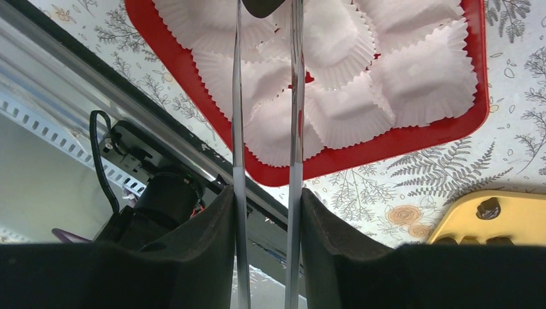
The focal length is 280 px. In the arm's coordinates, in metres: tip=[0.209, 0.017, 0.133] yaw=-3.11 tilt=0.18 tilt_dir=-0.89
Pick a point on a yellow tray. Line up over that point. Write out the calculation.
Yellow tray: at (514, 223)
Spot straight below the gripper: (286, 94)
Error right in the image ~ 0.272 m
Error up in the image ~ -0.157 m
Image right, in the arm's axes = (cos(yaw), sin(yaw)) = (cos(-3.11), sin(-3.11)) = (-1.000, -0.032)
Image up, in the arm's axes = (-sin(yaw), cos(yaw)) = (0.032, -1.000)
Move = error right * image right + error up * image up = 0.272 * (-1.000, -0.032) + (-0.157) * (0.032, -1.000) = (-0.277, 0.148) m
Target = tip + move = (0.209, 0.017) + (-0.277, 0.148) = (-0.068, 0.165) m
Length of the move = sqrt((-0.277)**2 + 0.148**2) = 0.314 m
Lined up already (within 0.02 m)? 0.314 >= 0.02, so no
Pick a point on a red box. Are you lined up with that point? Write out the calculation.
Red box: at (406, 140)
Spot straight below the gripper: (286, 94)
Error right in the image ~ 0.097 m
Error up in the image ~ -0.019 m
Image right, in the arm's axes = (cos(yaw), sin(yaw)) = (cos(-3.11), sin(-3.11)) = (-1.000, -0.032)
Image up, in the arm's axes = (-sin(yaw), cos(yaw)) = (0.032, -1.000)
Move = error right * image right + error up * image up = 0.097 * (-1.000, -0.032) + (-0.019) * (0.032, -1.000) = (-0.098, 0.016) m
Target = tip + move = (0.209, 0.017) + (-0.098, 0.016) = (0.111, 0.033) m
Length of the move = sqrt((-0.098)**2 + 0.016**2) = 0.099 m
Lined up (within 0.02 m)? 0.099 >= 0.02, so no
